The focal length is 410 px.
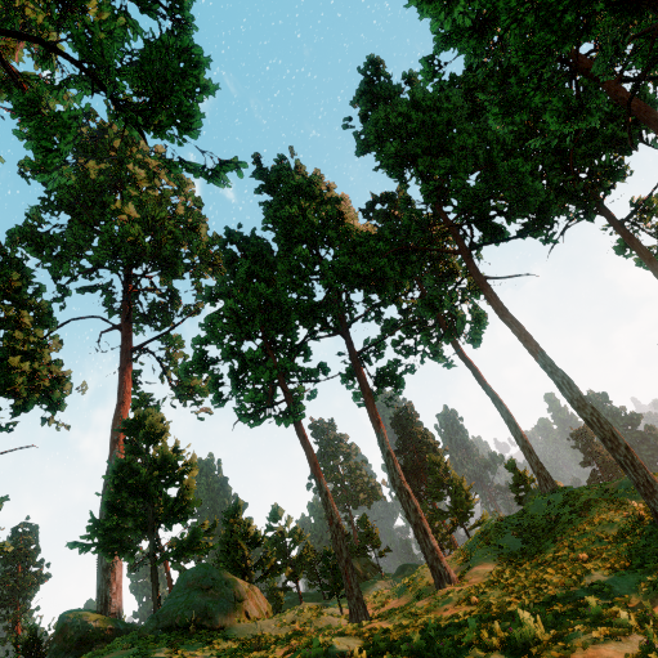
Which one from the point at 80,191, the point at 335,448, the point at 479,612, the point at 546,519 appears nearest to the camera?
the point at 479,612

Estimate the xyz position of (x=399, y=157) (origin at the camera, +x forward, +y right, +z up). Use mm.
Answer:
(23526, 4145, 9985)

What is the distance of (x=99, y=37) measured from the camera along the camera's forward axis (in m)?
7.81

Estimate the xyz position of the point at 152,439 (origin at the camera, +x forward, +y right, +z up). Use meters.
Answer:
(29.06, -12.08, -7.56)

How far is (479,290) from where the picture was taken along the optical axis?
22.9 m

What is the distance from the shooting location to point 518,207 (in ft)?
65.4

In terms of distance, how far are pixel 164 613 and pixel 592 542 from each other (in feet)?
66.0

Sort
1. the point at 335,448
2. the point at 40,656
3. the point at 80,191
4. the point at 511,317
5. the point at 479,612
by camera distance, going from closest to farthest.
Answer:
the point at 479,612, the point at 511,317, the point at 40,656, the point at 80,191, the point at 335,448

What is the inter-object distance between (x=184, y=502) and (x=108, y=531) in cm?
431

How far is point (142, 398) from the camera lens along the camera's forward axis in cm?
4229

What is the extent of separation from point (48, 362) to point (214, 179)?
89.3 ft

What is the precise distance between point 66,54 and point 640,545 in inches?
891

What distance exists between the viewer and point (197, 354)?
2250 centimetres

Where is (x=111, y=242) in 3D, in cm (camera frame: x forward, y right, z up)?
(3660, -1898, 762)

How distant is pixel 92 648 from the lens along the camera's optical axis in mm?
25753

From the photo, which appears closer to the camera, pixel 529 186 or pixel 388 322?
pixel 529 186

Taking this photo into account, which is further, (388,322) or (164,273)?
(164,273)

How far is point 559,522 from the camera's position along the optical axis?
20.3 metres

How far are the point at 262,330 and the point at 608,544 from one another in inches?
757

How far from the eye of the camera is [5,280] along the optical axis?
100ft

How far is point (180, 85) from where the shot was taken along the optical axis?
825 centimetres

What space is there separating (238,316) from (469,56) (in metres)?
15.3

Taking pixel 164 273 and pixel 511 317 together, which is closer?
pixel 511 317
